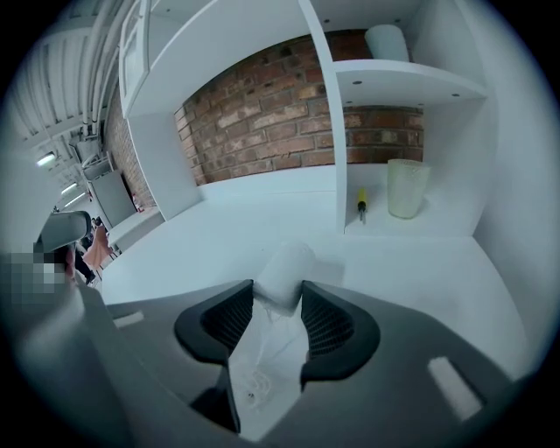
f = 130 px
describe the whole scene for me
a two-fingered black gripper is holding a white, roughly cylindrical object over a white surface. behind it is a white shelving unit with a brick backing, with a cup on each of two shelves on the right and a small yellow and black tool on the lower one. off to the left you can see more of the room, with ceiling lights and pipes.
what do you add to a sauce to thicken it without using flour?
cornstarch mixed with cold water
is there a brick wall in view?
yes, there is
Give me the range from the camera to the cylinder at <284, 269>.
10.2 cm.
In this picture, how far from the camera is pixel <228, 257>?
23.4 cm.
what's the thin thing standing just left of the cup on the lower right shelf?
a yellow and black screwdriver
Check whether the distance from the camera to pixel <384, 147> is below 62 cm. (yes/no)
Yes.
